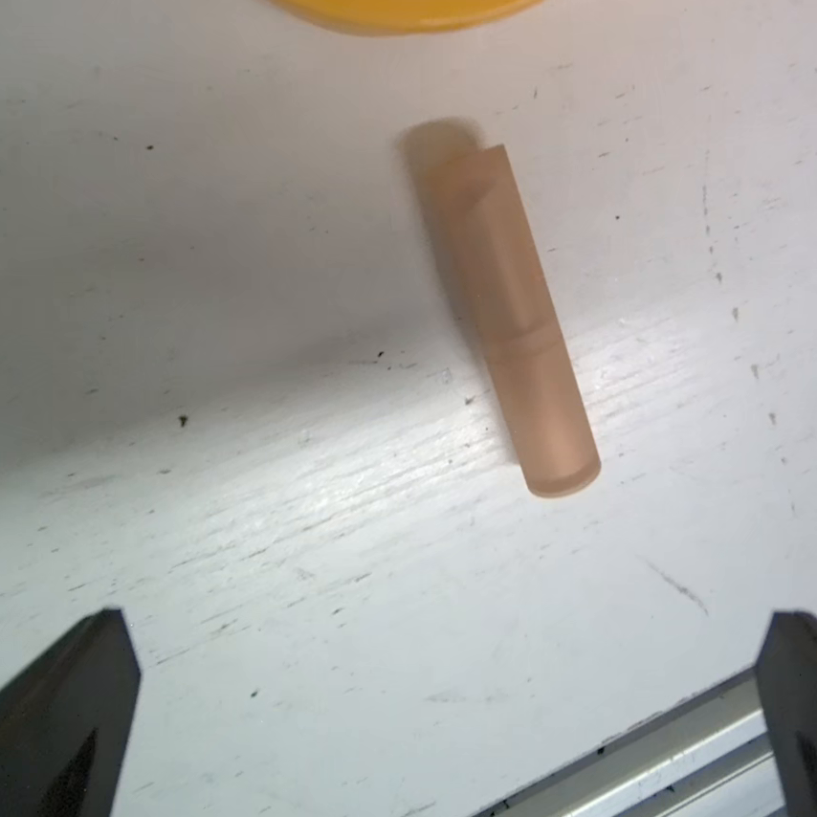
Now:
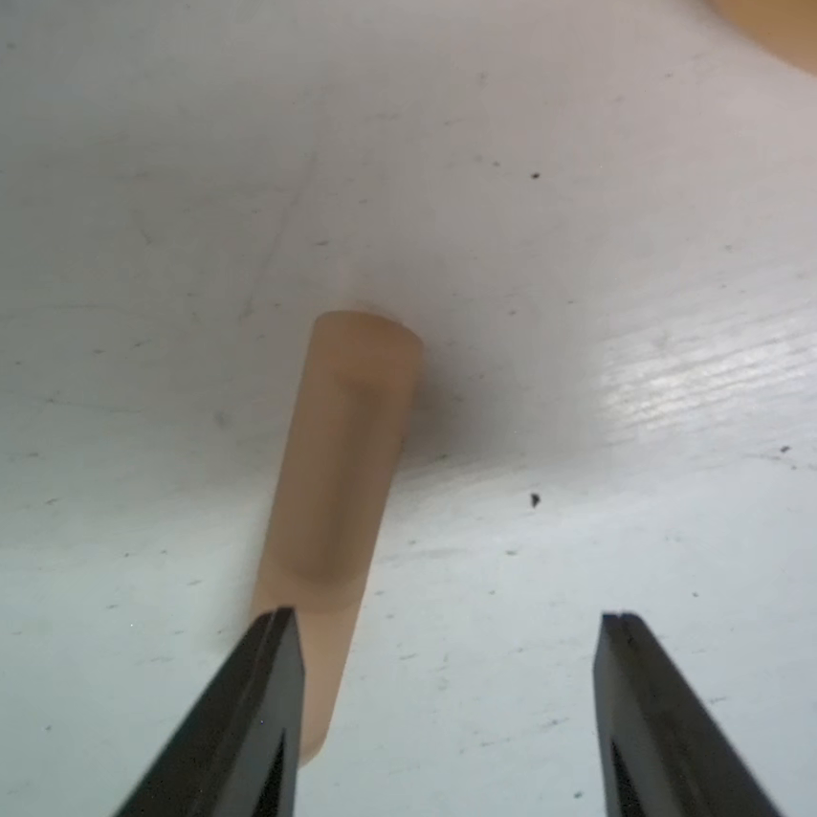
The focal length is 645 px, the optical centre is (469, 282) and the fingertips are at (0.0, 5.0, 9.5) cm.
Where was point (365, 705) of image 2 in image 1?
[38, 642]
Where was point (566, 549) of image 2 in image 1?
[215, 462]
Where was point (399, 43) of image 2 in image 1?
[20, 43]
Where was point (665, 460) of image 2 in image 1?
[288, 373]
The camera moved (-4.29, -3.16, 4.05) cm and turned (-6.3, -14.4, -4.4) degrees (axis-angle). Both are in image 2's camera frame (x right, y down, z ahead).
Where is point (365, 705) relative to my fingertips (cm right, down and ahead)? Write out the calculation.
Same point in image 1: (38, 642)
Lens distortion: small
Corrected for the turn = (38, 642) rotated by (6.3, 14.4, 4.4) degrees = (237, 496)
Parallax in y = 496 - 705 = -209 px
Pixels from centre = 496 - 282 = 214 px
Depth = (focal length * move down - pixels from centre * move ahead) / parallax = (645 * (-3.16) - 214 * 4.05) / (-209) = (-2038.2 - 866.7) / (-209) = -2904.9 / (-209) = 13.9 cm
Right of the camera: about -2.2 cm
Down from the camera: about 8.5 cm
From the fingertips = (right, down, depth) - fingertips = (-2.2, 8.5, 13.9) - (0.0, 5.0, 9.5) = (-2.2, 3.5, 4.4) cm
Between the fingers? no
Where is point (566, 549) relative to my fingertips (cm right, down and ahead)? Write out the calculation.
Same point in image 1: (215, 462)
Lens distortion: small
Corrected for the turn = (215, 462) rotated by (6.3, 14.4, 4.4) degrees = (383, 366)
Parallax in x = 383 - 566 = -183 px
Pixels from centre = 383 - 469 = -86 px
Depth = (focal length * move right - pixels from centre * move ahead) / parallax = (645 * (-4.29) - (-86) * 4.05) / (-183) = (-2767.05 - (-348.3)) / (-183) = -2418.75 / (-183) = 13.2 cm
Right of the camera: about 2.0 cm
Down from the camera: about 5.1 cm
From the fingertips = (right, down, depth) - fingertips = (2.0, 5.1, 13.2) - (0.0, 5.0, 9.5) = (2.0, 0.1, 3.7) cm
Between the fingers? no
